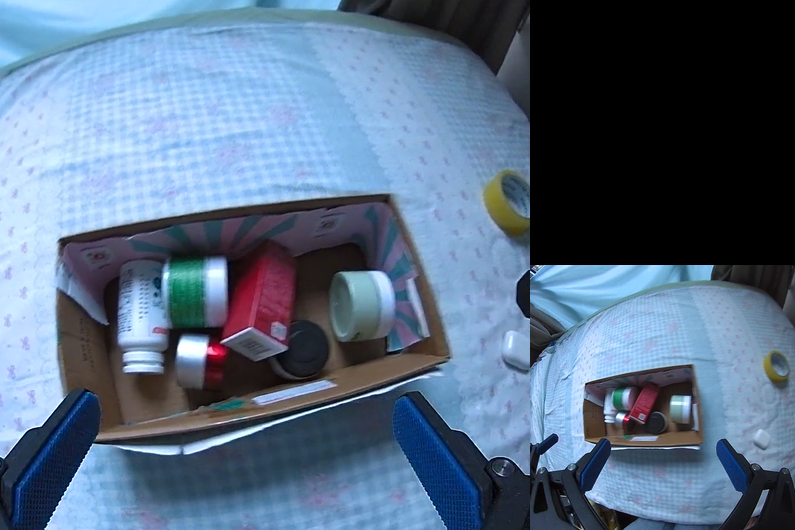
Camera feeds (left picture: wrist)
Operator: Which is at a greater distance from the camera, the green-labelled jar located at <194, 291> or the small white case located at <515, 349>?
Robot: The small white case, I'd say.
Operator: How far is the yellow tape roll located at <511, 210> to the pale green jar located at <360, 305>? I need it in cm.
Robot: It's about 30.0 cm.
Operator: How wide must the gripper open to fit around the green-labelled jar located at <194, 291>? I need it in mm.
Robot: About 54 mm.
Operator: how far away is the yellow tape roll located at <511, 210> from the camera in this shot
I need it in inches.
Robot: 14.3 in or so.
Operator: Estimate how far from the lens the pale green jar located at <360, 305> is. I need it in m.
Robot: Looks like 0.284 m.
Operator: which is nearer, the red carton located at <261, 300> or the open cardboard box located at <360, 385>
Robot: Looks like the open cardboard box.
